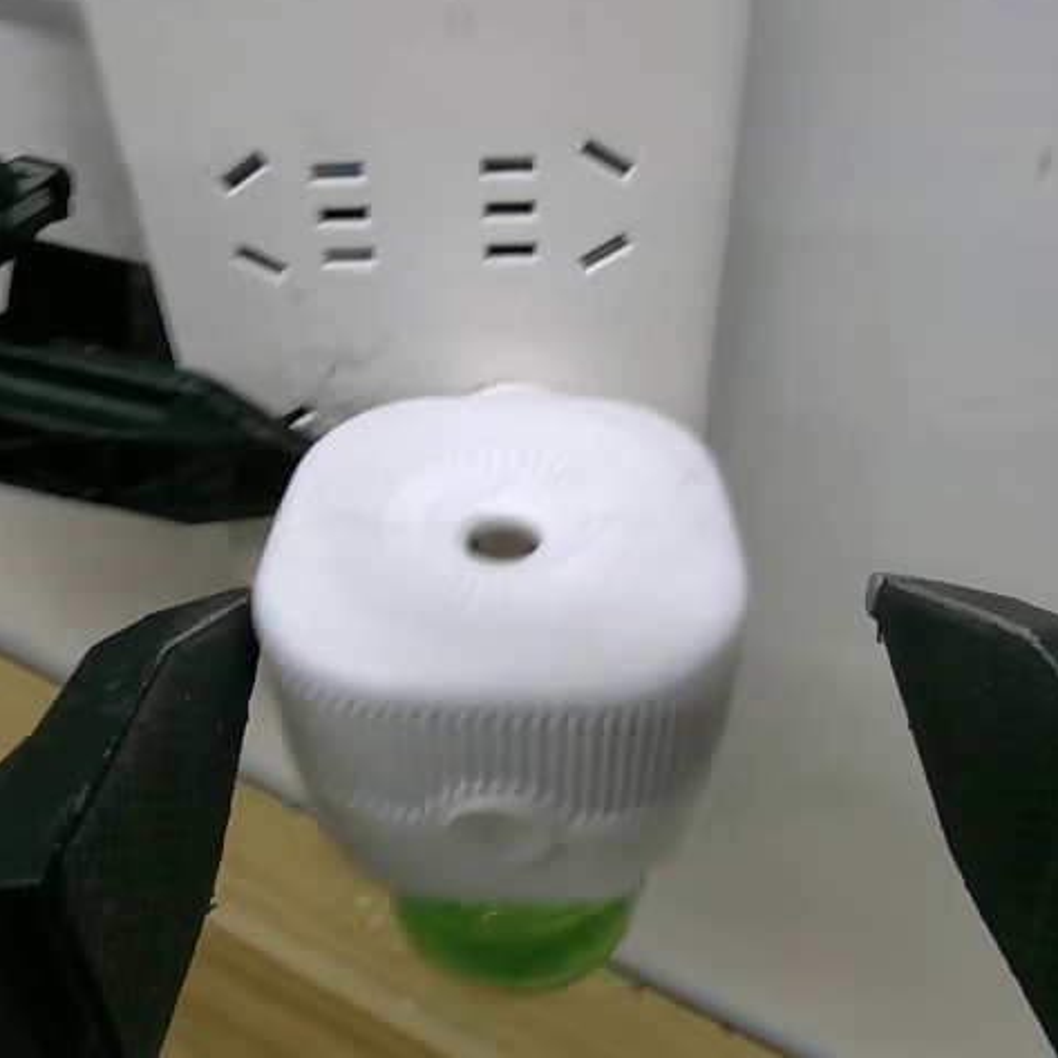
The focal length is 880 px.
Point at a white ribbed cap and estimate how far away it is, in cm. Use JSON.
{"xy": [499, 593], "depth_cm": 9.3}
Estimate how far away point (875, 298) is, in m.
0.163
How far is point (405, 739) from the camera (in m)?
0.087
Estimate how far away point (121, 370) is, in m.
0.135
